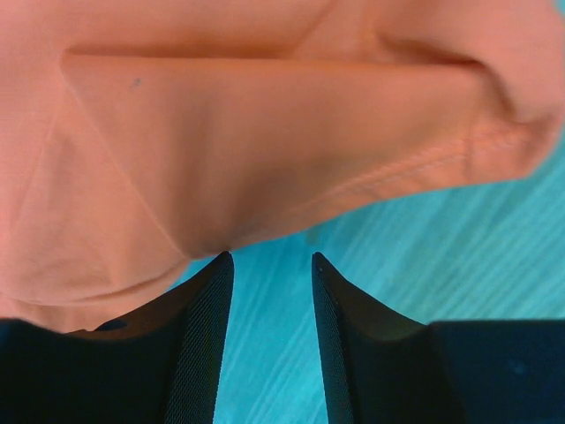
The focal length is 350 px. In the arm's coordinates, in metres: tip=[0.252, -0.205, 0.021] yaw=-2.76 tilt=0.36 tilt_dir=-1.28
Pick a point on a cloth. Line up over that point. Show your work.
Cloth: at (175, 132)
Where the gripper would land: (271, 244)
Offset right in the image ≈ -0.034 m
Offset up in the image ≈ 0.053 m
Image right, in the arm's axes = (cos(yaw), sin(yaw)) = (cos(-2.76), sin(-2.76)) = (-0.928, -0.372)
Image up, in the arm's axes = (-sin(yaw), cos(yaw)) = (0.372, -0.928)
Move = offset right × image right + offset up × image up = -0.034 × (-0.928, -0.372) + 0.053 × (0.372, -0.928) = (0.051, -0.037) m
New position = tip + move = (0.252, -0.205) + (0.051, -0.037) = (0.303, -0.242) m
Length of the move = √(0.051² + (-0.037)²) = 0.063 m
Already lined up (within 0.02 m)? 0.063 ≥ 0.02, so no
